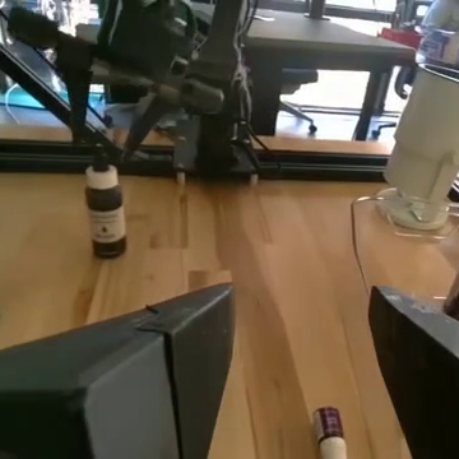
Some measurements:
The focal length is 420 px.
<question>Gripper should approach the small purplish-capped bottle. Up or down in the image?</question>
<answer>down</answer>
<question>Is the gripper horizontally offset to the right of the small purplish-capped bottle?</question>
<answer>no</answer>
